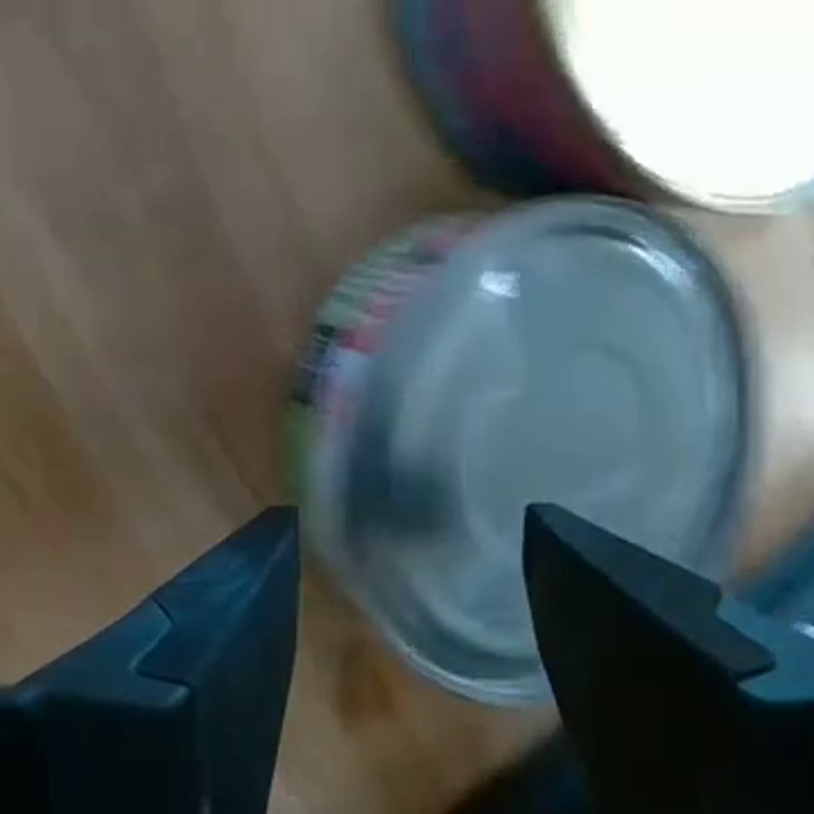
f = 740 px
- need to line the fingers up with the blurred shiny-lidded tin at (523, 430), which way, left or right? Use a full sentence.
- Compared with the jaws, the blurred shiny-lidded tin is off to the right.
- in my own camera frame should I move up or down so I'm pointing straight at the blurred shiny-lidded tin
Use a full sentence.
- To point right at the blurred shiny-lidded tin, the image-frame shift for the gripper is up.
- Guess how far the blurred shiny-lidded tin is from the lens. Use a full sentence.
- The z-distance from the camera to the blurred shiny-lidded tin is 11.8 centimetres.
